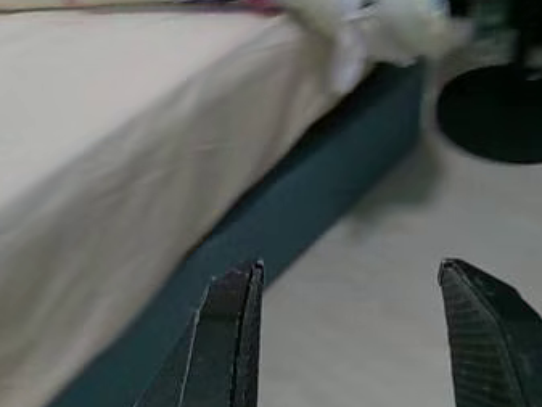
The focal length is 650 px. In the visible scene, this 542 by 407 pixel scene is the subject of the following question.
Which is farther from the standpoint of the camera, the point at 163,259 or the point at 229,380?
the point at 163,259

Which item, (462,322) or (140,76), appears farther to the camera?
(140,76)

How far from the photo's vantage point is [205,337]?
0.084 meters

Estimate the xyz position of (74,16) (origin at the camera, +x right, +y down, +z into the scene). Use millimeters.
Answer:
(-280, -266, 938)

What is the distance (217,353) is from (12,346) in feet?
2.342

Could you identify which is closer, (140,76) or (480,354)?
(480,354)

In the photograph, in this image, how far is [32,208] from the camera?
0.696 meters

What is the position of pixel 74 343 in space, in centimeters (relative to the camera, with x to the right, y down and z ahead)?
(-23.2, 16.6, 77.9)

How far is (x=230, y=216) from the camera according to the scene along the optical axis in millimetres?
924

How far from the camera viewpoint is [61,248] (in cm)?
72.4

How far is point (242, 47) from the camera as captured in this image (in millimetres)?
833

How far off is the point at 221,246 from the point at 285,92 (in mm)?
239

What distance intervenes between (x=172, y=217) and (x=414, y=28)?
39.3 cm

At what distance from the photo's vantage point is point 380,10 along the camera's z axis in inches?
32.46

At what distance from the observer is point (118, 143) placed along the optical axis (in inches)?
29.25

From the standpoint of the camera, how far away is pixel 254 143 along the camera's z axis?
0.875 metres

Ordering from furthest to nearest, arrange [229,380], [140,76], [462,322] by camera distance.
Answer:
[140,76], [462,322], [229,380]

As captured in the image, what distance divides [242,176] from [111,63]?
22.1 cm

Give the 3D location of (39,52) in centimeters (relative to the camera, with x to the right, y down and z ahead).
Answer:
(-31.2, -20.3, 88.8)

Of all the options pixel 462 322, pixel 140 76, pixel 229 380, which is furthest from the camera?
pixel 140 76

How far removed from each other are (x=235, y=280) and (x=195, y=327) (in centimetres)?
1.3

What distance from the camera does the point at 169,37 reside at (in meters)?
0.860

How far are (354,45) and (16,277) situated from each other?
48.1 centimetres
